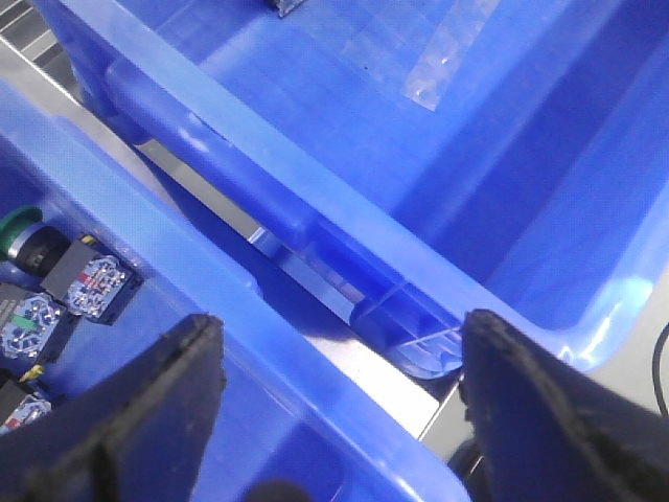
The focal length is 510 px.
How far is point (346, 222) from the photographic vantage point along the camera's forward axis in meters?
0.183

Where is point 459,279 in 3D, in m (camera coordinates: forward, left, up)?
(0.180, -0.043, -0.017)

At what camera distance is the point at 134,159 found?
1.099 ft

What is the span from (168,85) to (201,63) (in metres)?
0.187

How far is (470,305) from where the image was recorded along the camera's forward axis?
17.7cm

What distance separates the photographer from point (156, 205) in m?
0.179

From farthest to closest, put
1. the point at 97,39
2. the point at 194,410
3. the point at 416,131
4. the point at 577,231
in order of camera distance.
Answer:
1. the point at 416,131
2. the point at 577,231
3. the point at 97,39
4. the point at 194,410

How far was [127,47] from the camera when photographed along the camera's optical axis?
19.6 centimetres

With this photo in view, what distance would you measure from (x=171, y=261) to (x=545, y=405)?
4.97 inches

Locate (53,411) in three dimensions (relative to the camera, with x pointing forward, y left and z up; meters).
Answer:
(0.075, 0.040, -0.026)

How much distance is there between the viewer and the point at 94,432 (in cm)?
6.9

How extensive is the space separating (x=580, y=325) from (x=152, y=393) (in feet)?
0.485

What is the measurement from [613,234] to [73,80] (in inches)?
12.65

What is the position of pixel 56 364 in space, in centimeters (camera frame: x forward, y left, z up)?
(30.0, 16.0, -7.7)

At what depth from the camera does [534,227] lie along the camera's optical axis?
0.362 m

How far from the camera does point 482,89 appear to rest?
0.399m

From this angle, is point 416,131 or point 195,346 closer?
point 195,346

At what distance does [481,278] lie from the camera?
1.153 feet

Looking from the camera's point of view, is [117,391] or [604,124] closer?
[117,391]

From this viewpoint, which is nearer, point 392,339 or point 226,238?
point 392,339

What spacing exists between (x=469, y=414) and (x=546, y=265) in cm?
17.4

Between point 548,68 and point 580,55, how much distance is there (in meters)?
0.032

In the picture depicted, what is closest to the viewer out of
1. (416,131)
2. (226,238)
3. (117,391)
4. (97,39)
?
(117,391)
